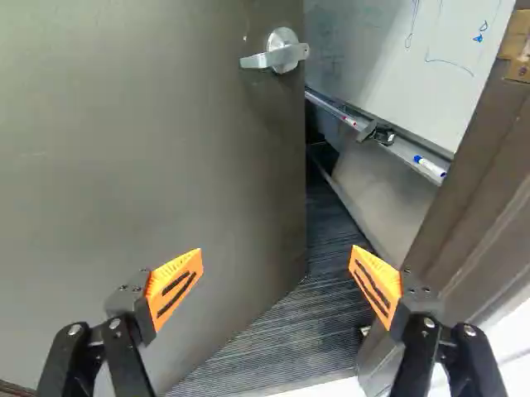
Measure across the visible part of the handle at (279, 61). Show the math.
Real size ≈ 7.3 cm
Edges: (266, 46), (288, 71)
Size in pixels = √((288 − 266)² + (71 − 46)²) = 33 px
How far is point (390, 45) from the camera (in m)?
0.71
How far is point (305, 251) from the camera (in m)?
0.96
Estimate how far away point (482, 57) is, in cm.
43.8
